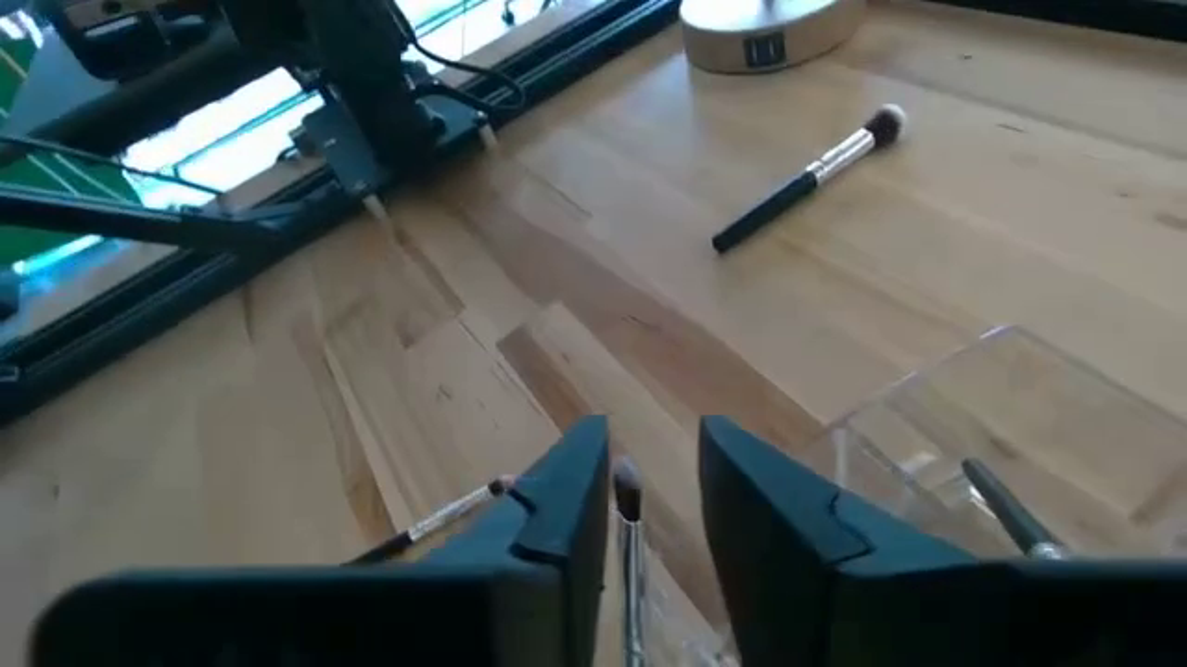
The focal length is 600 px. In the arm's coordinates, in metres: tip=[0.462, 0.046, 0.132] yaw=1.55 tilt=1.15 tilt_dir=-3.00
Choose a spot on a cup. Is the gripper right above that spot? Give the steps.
Cup: at (965, 417)
Spot straight below the gripper: (777, 652)
Error right in the picture ≈ 0.087 m
Error up in the picture ≈ 0.076 m
Picture right, in the arm's axes = (cos(yaw), sin(yaw)) = (cos(1.55), sin(1.55)) = (0.021, 1.000)
Picture up, in the arm's axes = (-sin(yaw), cos(yaw)) = (-1.000, 0.021)
Move = error right · picture right + error up · picture up = 0.087 · (0.021, 1.000) + 0.076 · (-1.000, 0.021) = (-0.074, 0.089) m
Target = tip + move = (0.462, 0.046) + (-0.074, 0.089) = (0.388, 0.135) m
Distance to move = √((-0.074)² + 0.089²) = 0.116 m
Lined up (within 0.02 m)? 0.116 ≥ 0.02, so no
